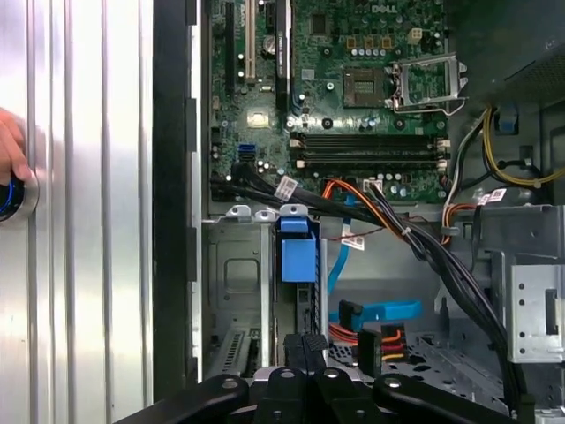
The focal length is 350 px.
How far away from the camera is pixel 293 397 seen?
9.8 centimetres

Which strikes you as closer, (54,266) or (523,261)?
(523,261)

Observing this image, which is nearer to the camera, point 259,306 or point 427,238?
point 427,238

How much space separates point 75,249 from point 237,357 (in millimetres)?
218

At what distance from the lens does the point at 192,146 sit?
0.205 metres

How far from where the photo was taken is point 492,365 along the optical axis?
0.292m

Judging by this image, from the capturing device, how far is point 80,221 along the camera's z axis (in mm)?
372

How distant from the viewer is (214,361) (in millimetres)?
282

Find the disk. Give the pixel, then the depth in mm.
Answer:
(296, 260), 216 mm

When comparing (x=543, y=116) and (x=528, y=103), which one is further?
(x=543, y=116)

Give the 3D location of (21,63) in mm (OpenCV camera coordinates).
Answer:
(-277, -163, 371)

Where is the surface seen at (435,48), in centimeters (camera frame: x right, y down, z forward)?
(16.1, -17.4, 36.0)

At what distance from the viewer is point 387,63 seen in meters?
0.361

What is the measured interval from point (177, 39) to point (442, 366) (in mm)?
327

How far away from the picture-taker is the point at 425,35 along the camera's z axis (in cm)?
36.1

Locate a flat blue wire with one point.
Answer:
[380,311]

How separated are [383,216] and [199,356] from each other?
0.619 feet

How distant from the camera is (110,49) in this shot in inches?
14.72

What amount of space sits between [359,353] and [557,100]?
317 millimetres
